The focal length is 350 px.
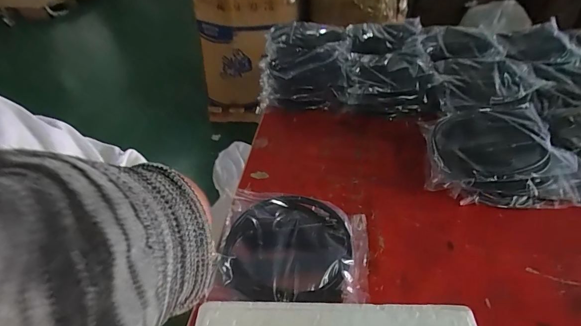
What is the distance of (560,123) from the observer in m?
0.898

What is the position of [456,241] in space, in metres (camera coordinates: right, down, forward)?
(0.348, 0.165, 0.733)

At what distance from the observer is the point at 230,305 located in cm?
55.6

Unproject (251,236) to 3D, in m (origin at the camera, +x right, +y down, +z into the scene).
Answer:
(-0.076, 0.142, 0.676)

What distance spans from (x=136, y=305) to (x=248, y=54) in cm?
194.6

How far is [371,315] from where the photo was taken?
1.771 ft

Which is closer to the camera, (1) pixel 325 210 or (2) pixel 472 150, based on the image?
(1) pixel 325 210

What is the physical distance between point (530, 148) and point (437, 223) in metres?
0.288

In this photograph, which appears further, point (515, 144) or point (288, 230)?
point (515, 144)

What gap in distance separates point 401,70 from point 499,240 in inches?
22.82

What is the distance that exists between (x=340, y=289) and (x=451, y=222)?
1.047 ft

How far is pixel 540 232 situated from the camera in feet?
2.430

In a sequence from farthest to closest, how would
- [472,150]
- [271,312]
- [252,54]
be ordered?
[252,54] > [472,150] > [271,312]

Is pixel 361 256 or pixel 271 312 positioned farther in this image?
pixel 361 256

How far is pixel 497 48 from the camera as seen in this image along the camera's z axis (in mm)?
1242

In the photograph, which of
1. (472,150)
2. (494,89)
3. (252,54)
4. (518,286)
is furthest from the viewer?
(252,54)

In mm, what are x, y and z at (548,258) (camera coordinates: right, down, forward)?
(510, 189, 689)

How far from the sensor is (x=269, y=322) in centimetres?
52.6

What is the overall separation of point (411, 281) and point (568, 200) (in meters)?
0.438

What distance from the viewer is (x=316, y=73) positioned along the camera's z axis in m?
1.128

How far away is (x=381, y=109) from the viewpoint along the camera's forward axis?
106.2 centimetres

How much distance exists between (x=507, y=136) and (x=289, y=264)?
621 millimetres

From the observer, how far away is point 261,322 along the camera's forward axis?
52.6 cm
